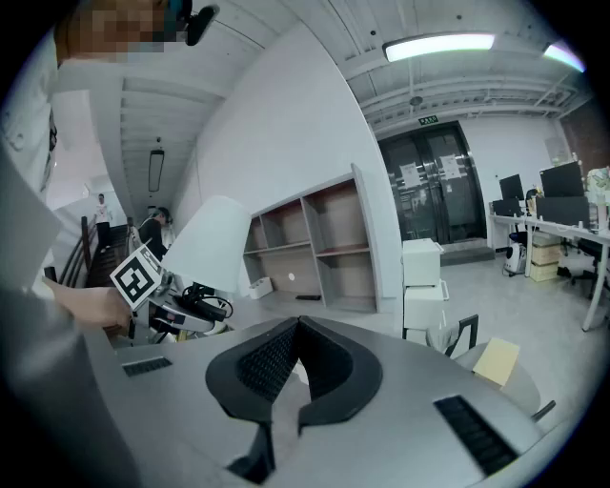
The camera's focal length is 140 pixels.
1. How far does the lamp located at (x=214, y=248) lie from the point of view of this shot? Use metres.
0.222 metres
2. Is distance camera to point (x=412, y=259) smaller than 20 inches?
no
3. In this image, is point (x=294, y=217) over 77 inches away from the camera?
no
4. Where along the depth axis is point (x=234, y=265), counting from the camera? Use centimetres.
25.4 centimetres
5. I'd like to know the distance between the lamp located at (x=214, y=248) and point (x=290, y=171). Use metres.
0.722 metres
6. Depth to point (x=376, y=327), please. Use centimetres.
46.2 centimetres
